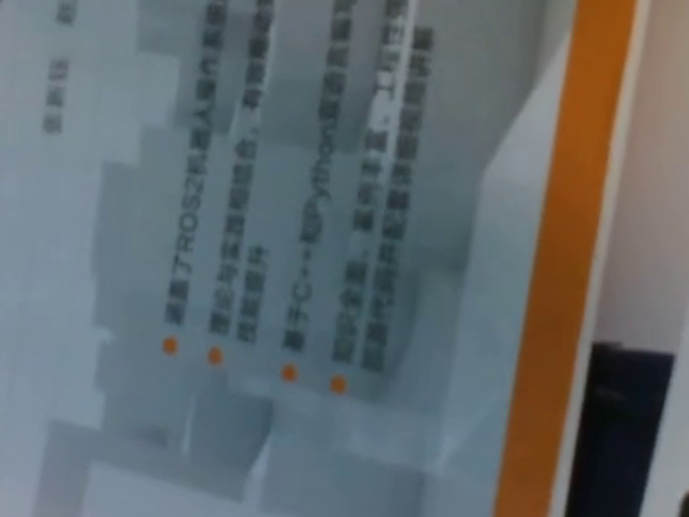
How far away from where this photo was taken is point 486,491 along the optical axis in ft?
0.56

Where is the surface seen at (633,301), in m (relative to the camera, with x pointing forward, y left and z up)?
(0.196, -0.052, -0.008)

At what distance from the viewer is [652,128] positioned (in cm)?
19.6

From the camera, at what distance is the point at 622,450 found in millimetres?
194

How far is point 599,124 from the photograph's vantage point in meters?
0.17

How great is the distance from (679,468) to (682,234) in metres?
0.04

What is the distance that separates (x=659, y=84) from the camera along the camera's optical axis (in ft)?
0.64

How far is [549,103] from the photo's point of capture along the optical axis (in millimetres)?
171

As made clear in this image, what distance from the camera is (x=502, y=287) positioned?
6.76 inches

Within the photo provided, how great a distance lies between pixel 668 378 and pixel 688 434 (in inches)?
0.41

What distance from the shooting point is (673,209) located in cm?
19.4

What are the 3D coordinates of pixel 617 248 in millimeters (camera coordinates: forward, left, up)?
(197, -50, 2)

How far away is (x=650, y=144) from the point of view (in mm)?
196

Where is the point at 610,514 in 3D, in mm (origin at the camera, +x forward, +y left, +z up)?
(194, -48, -46)
